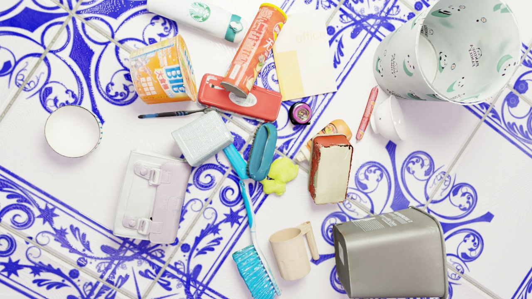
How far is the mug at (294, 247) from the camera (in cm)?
95.7
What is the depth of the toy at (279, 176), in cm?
95.3
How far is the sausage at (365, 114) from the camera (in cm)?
98.0
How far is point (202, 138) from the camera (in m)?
0.84
